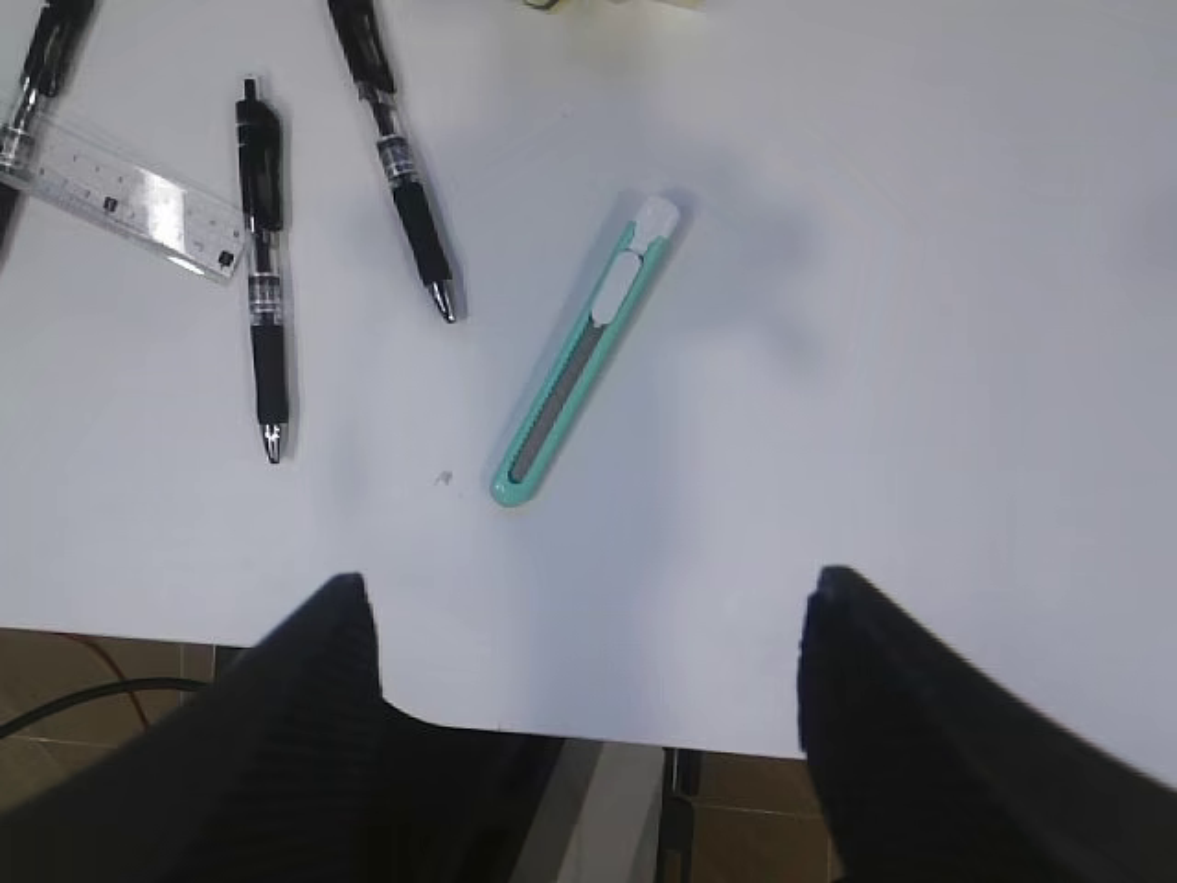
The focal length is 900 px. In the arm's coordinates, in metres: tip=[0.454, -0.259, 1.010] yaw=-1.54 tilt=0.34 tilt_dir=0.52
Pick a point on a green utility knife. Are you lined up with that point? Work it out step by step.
Green utility knife: pixel (598, 330)
Going straight down, the gripper lands at: (669, 399)
Error right in the image ≈ -0.026 m
Error up in the image ≈ 0.026 m
Image right, in the arm's axes = (cos(yaw), sin(yaw)) = (cos(-1.54), sin(-1.54)) = (0.031, -1.000)
Image up, in the arm's axes = (-sin(yaw), cos(yaw)) = (1.000, 0.031)
Move = error right * image right + error up * image up = -0.026 * (0.031, -1.000) + 0.026 * (1.000, 0.031) = (0.025, 0.027) m
New position = tip + move = (0.454, -0.259) + (0.025, 0.027) = (0.479, -0.232) m
Distance to move = sqrt(0.025^2 + 0.027^2) = 0.037 m
Lined up (within 0.02 m)? 0.037 >= 0.02, so no
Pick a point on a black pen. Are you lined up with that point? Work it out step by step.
Black pen: pixel (39, 63)
Going straight down, the gripper lands at: (669, 399)
Error right in the image ≈ -0.250 m
Error up in the image ≈ 0.131 m
Image right, in the arm's axes = (cos(yaw), sin(yaw)) = (cos(-1.54), sin(-1.54)) = (0.031, -1.000)
Image up, in the arm's axes = (-sin(yaw), cos(yaw)) = (1.000, 0.031)
Move = error right * image right + error up * image up = -0.250 * (0.031, -1.000) + 0.131 * (1.000, 0.031) = (0.123, 0.254) m
New position = tip + move = (0.454, -0.259) + (0.123, 0.254) = (0.577, -0.005) m
Distance to move = sqrt(0.123^2 + 0.254^2) = 0.282 m
Lined up (within 0.02 m)? 0.282 >= 0.02, so no
